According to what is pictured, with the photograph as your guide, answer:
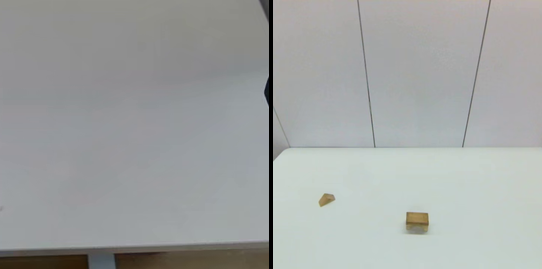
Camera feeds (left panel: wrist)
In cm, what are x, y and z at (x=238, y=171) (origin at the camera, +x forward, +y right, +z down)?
(43.7, 9.1, 3.2)

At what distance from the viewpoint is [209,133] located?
0.45 meters

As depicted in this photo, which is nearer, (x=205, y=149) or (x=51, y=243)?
(x=51, y=243)

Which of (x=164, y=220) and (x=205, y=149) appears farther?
(x=205, y=149)

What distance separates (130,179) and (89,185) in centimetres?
3.7

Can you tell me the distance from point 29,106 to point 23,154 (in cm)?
5.3

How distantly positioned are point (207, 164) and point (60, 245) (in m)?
0.15

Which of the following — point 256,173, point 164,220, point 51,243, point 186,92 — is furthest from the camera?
point 186,92

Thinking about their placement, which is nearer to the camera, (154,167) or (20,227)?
(20,227)

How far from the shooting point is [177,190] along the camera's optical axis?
41.5 cm

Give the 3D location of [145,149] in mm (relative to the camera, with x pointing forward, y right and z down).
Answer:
(430, 9, 14)

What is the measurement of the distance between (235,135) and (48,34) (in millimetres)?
217

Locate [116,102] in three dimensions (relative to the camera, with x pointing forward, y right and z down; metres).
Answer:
(0.451, -0.019, -0.032)

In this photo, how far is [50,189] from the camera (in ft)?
1.28

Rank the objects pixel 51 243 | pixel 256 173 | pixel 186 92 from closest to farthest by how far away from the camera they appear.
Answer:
1. pixel 51 243
2. pixel 256 173
3. pixel 186 92

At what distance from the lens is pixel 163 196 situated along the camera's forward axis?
40.9 cm

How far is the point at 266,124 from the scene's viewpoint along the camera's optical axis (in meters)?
0.47

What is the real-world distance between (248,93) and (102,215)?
0.673 ft

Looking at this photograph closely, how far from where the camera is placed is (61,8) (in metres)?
0.51

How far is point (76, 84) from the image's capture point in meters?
0.45

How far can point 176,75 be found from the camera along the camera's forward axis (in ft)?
1.59

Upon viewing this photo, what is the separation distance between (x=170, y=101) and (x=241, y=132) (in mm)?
72

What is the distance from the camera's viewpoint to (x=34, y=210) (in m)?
0.38
